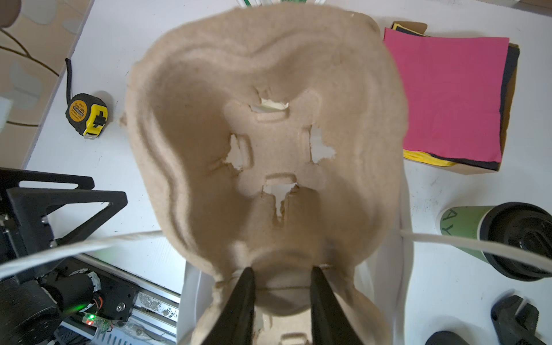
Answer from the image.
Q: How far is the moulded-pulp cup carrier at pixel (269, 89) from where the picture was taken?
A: It's 72 mm away.
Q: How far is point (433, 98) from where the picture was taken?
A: It's 327 mm away.
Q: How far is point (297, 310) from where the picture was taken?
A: It's 86 mm away.
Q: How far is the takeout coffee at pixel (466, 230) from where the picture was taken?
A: It's 281 mm away.
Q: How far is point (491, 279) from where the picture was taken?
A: It's 338 mm away.
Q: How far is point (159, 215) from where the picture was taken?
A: It's 75 mm away.
